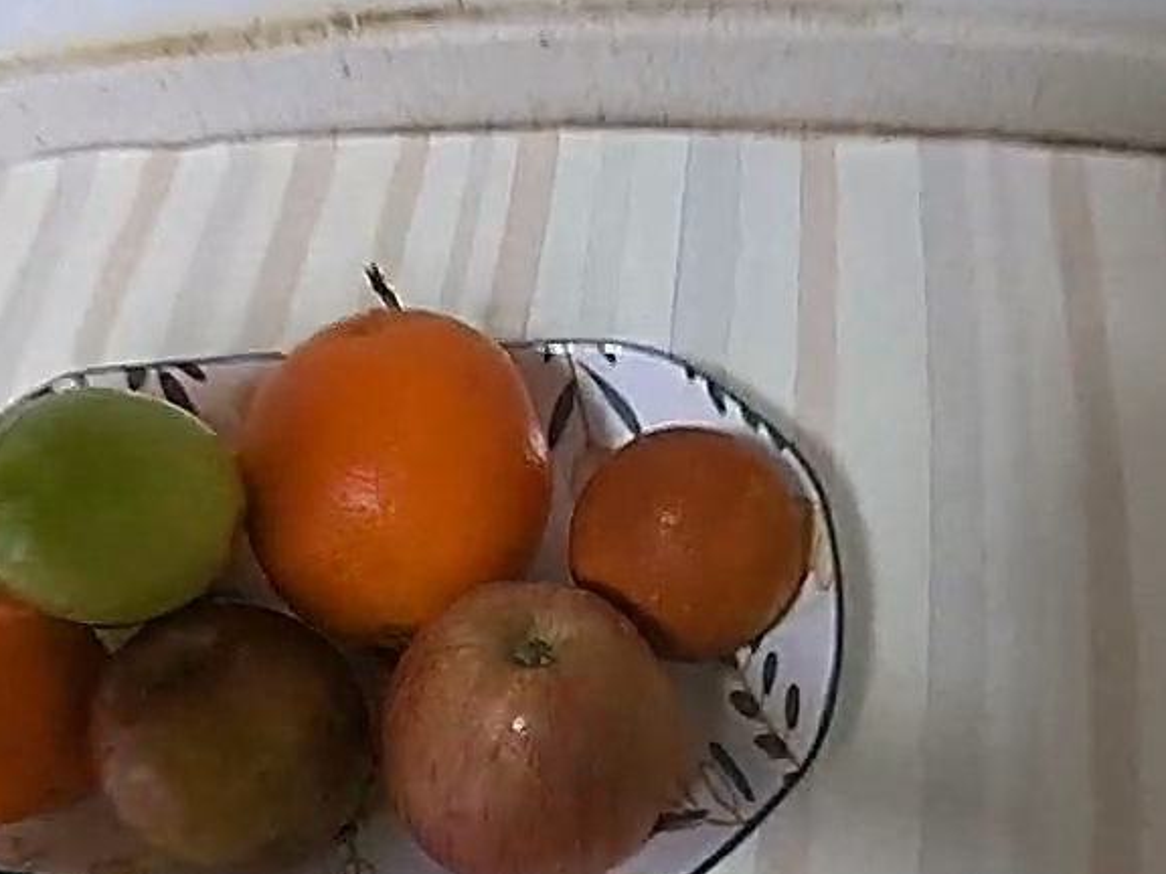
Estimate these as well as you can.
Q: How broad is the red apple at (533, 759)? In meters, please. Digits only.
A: 0.065
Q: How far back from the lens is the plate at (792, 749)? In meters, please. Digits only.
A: 0.277
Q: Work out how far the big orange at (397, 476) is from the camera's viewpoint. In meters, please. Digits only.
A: 0.273
